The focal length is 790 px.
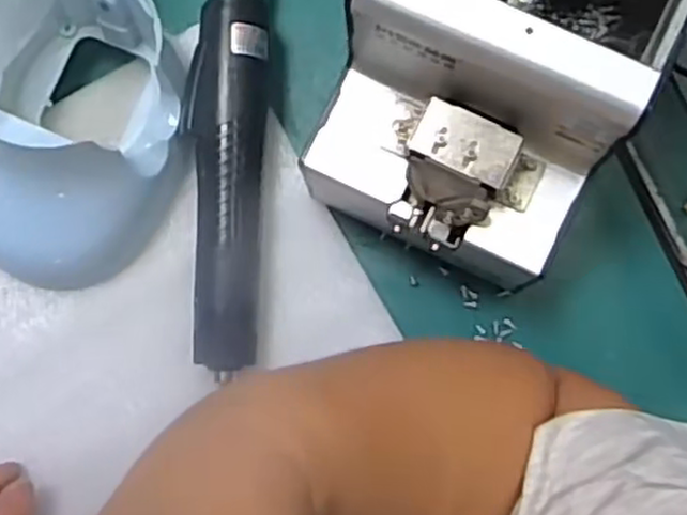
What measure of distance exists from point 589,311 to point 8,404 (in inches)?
12.91

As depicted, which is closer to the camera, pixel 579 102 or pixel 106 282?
pixel 579 102

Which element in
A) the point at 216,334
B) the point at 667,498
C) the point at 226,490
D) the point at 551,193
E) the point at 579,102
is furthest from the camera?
the point at 216,334

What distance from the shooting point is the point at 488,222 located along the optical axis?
36.4 cm

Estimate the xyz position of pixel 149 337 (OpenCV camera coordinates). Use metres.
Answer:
(-0.108, 0.044, 0.437)

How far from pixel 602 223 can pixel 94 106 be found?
291 millimetres

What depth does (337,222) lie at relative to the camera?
0.440 meters

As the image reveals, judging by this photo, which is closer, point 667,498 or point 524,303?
point 667,498

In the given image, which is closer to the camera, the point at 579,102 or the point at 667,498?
the point at 667,498

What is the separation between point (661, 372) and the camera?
1.412 ft

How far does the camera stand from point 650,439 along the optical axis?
0.294m

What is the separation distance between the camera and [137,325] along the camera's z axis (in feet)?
1.437

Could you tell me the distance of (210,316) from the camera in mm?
411

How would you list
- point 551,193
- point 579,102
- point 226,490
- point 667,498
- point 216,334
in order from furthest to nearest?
1. point 216,334
2. point 551,193
3. point 579,102
4. point 667,498
5. point 226,490

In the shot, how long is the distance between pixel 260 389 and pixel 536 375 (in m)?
0.157

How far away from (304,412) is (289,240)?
230mm

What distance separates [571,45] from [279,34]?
0.210 metres

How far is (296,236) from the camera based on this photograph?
1.429ft

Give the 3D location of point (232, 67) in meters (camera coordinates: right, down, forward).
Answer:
(-0.058, -0.099, 0.419)

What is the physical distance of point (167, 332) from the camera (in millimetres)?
435

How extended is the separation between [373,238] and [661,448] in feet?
0.662

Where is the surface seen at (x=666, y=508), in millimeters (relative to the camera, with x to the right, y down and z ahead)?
(109, 84, 263)

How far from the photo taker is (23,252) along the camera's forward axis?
0.432 m
